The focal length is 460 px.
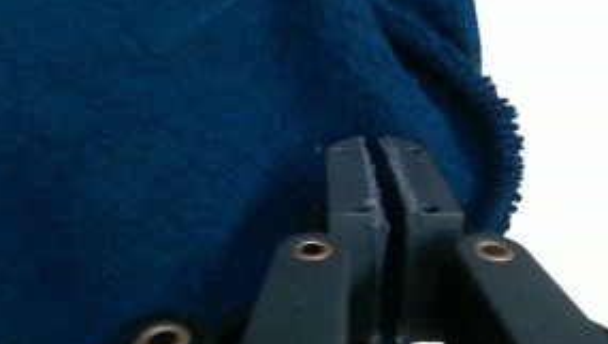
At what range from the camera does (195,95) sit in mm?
108

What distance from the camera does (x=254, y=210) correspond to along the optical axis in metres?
0.100

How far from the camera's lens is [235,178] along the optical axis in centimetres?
10.3

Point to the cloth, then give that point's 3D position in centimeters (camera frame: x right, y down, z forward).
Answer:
(146, 105), at (-3.4, -1.4, 10.2)

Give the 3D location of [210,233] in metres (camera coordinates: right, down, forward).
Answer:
(-0.019, 0.013, 0.097)

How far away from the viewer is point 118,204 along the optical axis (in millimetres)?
95

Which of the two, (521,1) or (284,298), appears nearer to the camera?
(284,298)

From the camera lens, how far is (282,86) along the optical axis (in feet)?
0.382

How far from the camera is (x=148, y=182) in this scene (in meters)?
0.097

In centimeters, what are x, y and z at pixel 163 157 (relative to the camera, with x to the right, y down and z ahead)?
(-2.9, -0.3, 9.9)

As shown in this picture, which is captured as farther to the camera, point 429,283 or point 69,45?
point 69,45

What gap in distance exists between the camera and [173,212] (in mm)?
97

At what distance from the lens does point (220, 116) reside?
108 millimetres

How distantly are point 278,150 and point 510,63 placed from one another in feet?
0.272

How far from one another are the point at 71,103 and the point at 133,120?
0.041ft

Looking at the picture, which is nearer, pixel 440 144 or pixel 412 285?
pixel 412 285

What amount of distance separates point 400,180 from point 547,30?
0.335 feet

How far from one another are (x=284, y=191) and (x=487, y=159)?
0.051 m
